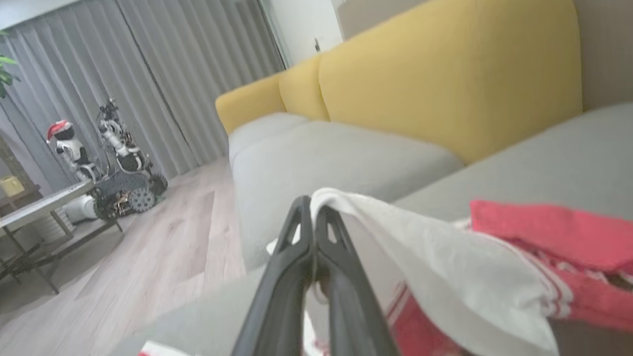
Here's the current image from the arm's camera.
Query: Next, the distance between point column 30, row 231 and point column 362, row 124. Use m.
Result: 3.03
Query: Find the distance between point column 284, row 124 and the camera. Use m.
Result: 1.89
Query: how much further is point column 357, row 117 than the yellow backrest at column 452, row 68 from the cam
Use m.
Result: 0.63
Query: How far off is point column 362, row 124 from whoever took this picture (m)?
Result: 1.28
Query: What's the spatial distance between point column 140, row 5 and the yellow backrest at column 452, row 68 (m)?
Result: 3.55
